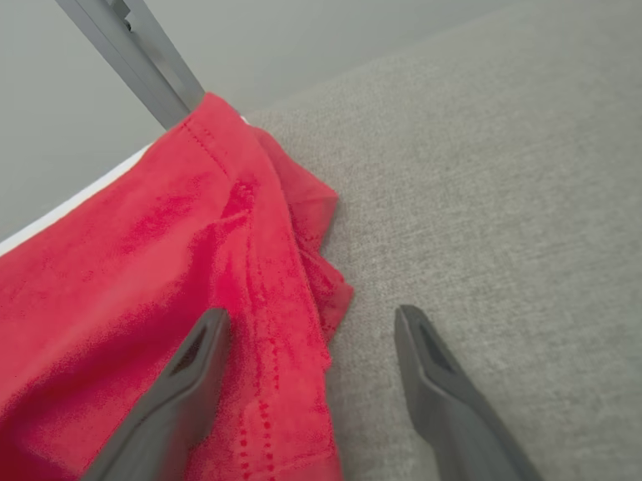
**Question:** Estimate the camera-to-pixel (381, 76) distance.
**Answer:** It's about 238 millimeters away.

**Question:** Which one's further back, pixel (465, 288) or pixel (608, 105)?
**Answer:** Pixel (608, 105) is further away.

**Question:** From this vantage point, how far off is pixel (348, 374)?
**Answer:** 120 millimeters, roughly.

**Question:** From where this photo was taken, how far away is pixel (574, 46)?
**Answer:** Approximately 192 millimeters.

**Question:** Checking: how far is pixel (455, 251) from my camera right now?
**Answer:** Roughly 136 millimeters from the viewpoint.

